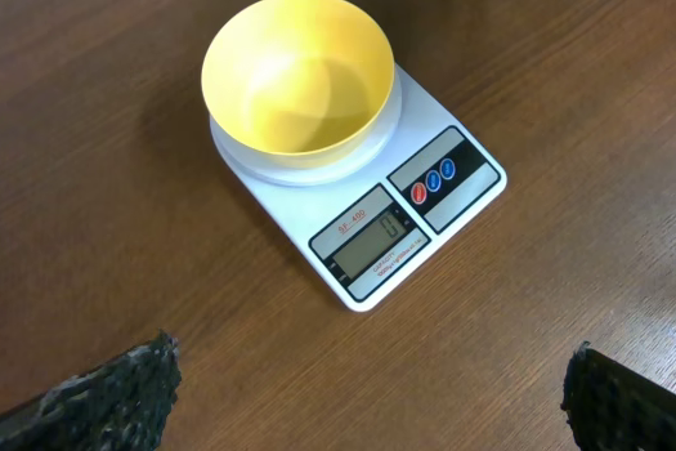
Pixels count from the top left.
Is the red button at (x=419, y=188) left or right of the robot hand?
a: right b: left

a: right

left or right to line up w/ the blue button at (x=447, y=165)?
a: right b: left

a: right

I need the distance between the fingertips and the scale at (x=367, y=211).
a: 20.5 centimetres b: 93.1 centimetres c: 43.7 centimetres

a: 20.5 centimetres

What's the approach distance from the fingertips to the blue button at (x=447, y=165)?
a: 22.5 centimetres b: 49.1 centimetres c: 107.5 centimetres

a: 22.5 centimetres

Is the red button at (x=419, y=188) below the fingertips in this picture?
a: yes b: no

b: no

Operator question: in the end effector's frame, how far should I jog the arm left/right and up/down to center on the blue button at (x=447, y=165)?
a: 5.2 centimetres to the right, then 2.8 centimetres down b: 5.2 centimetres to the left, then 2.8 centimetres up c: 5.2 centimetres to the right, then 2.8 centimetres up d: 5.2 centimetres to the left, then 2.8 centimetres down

a: 5.2 centimetres to the right, then 2.8 centimetres down

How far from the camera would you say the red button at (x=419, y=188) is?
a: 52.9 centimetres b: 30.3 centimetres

b: 30.3 centimetres

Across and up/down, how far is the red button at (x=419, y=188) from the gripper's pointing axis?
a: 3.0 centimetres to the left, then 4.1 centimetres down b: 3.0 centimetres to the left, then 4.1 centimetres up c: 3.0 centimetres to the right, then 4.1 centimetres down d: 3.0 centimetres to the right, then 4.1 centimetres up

c: 3.0 centimetres to the right, then 4.1 centimetres down

